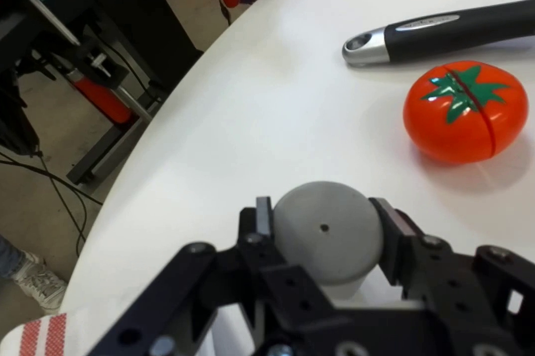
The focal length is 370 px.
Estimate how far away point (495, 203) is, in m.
0.197
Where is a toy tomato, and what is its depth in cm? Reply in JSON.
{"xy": [466, 112], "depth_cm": 18.0}
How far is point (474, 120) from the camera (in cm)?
17.8
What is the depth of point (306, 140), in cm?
26.1
